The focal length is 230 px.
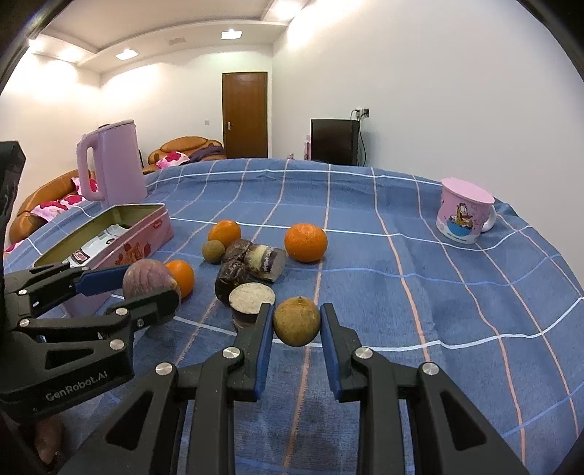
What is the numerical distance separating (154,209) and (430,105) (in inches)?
52.81

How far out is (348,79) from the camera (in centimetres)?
147.6

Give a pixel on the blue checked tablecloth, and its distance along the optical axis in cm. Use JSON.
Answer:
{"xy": [456, 292], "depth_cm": 19.3}

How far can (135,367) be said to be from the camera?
0.12 metres

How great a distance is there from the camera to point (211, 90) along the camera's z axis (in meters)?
3.19

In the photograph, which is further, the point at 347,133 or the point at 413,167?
the point at 347,133

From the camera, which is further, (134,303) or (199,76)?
(199,76)

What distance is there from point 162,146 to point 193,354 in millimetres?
4137

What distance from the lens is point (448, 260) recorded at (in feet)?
0.81

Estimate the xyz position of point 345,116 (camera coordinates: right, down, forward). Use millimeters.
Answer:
(451, -1184, 1679)

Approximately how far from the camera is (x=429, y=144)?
97.7 cm

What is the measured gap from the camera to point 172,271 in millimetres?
176

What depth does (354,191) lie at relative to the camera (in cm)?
39.9

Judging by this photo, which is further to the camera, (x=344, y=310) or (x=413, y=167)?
(x=413, y=167)

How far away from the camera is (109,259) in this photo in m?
0.18

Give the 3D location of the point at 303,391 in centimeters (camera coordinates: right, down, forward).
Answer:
(0.6, 8.7, 12.0)

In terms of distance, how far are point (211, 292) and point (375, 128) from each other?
5.392 ft

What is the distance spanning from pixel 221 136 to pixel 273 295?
444.7cm
